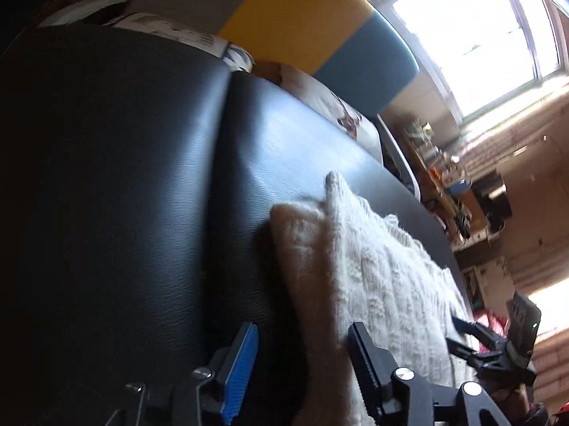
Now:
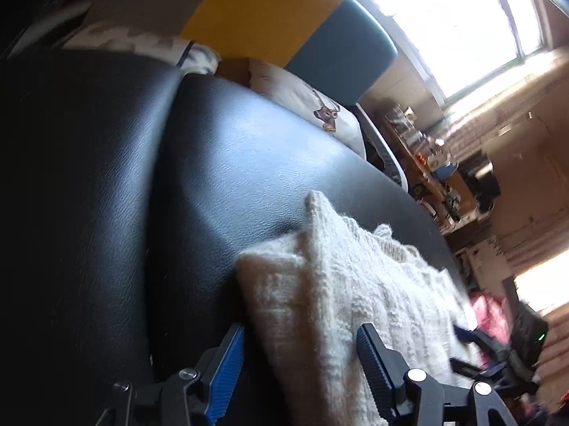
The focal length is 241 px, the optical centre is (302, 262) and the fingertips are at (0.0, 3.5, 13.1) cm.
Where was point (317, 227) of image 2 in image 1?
[335, 194]
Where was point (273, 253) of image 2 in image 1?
[301, 205]
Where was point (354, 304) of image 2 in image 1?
[363, 251]
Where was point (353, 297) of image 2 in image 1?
[362, 246]
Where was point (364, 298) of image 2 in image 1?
[371, 250]
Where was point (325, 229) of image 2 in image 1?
[342, 197]
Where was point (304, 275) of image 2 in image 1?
[324, 224]
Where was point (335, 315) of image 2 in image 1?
[347, 254]
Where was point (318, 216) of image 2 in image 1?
[337, 188]
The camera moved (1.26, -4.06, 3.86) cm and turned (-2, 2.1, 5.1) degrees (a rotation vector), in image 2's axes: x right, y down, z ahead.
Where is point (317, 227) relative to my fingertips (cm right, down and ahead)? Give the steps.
Match in image 1: (335, 194)
Lens distortion: too large to triangulate
Estimated depth ~ 14.1 cm
Right of the camera = (x - centre x) * depth / focal length = (317 - 302) * 14.1 / 241 = 0.9 cm
Down from the camera = (y - centre y) * depth / focal length = (227 - 262) * 14.1 / 241 = -2.0 cm
Offset = (right, down, depth) - fingertips = (0.9, -2.0, 14.1) - (0.0, 3.5, 13.1) = (0.9, -5.5, 1.0) cm
Is that point where the fingertips would close? no
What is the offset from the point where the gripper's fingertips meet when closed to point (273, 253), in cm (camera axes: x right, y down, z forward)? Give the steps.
Match in image 1: (301, 205)
Lens distortion: small
Without the rotation = (301, 205) rotated by (2, -2.1, -5.1) degrees = (287, 197)
Shift in y = 197 - 253 = -56 px
Pixels from centre = 197 - 262 = -65 px
Depth = (focal length * move down - pixels from centre * move ahead) / shift = (241 * (-4.06) - (-65) * 3.86) / (-56) = (-978.46 - (-250.9)) / (-56) = -727.56 / (-56) = 13.0 cm
Right of the camera = (x - centre x) * depth / focal length = (273 - 302) * 13.0 / 241 = -1.6 cm
Down from the camera = (y - centre y) * depth / focal length = (253 - 262) * 13.0 / 241 = -0.5 cm
Offset = (right, down, depth) - fingertips = (-1.6, -0.5, 13.0) - (0.0, 3.5, 13.1) = (-1.6, -4.0, -0.1) cm
Is that point where the fingertips would close? no
